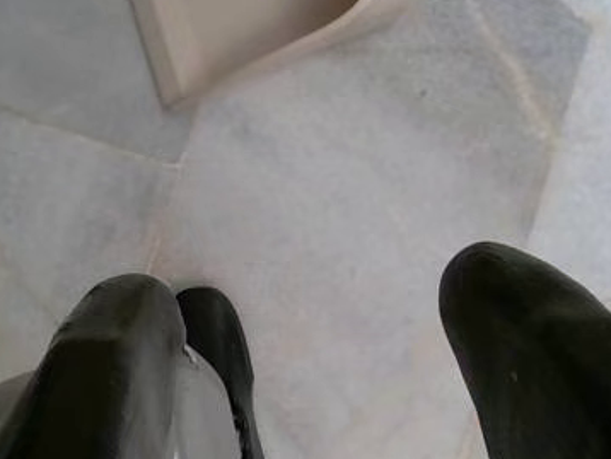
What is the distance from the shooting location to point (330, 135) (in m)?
0.64

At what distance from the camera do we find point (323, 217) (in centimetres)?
63.2

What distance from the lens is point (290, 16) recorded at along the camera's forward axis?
2.045 ft

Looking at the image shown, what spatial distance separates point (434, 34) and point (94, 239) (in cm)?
35.8

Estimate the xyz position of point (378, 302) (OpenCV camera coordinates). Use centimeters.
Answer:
(6.5, 6.7, 63.1)

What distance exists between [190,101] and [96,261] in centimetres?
16.9

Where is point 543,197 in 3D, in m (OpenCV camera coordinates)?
(0.213, -0.028, 0.644)

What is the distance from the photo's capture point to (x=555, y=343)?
7.4cm

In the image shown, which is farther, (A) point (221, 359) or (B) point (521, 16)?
(B) point (521, 16)

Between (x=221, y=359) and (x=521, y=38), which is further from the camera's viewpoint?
(x=521, y=38)

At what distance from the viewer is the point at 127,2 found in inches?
24.66

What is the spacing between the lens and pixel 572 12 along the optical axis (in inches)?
25.69

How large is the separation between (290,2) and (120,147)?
0.20 meters

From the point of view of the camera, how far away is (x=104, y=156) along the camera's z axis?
62.3cm

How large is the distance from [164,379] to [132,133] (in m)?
0.57

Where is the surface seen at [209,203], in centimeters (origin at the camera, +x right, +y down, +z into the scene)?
(-8.8, -2.3, 62.6)

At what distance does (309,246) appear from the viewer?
24.81 inches

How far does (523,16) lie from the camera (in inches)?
25.57

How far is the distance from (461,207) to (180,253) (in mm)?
258

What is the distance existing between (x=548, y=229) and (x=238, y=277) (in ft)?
0.93
